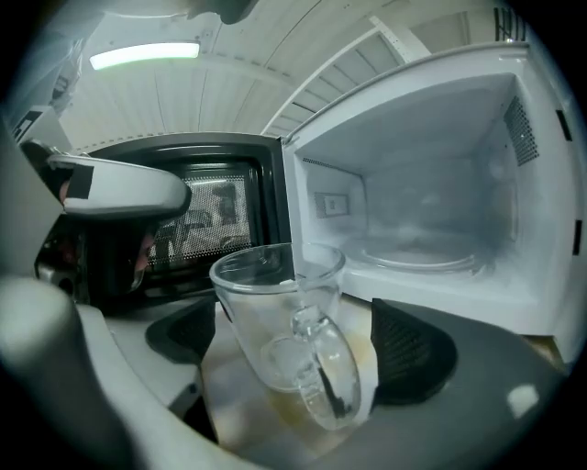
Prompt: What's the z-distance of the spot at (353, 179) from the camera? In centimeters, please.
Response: Depth: 32.4cm.

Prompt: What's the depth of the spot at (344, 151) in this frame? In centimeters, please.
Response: The spot at (344, 151) sits about 20.7cm away.

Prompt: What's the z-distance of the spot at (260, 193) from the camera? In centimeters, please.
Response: 19.6cm, roughly.

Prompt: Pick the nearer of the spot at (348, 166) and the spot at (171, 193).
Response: The spot at (171, 193), by the look of it.

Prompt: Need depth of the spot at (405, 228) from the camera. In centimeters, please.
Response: Looks like 28.3cm.

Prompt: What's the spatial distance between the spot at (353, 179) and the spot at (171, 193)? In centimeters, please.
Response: Approximately 36.3cm.

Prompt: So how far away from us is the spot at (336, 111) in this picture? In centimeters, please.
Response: Depth: 12.7cm.

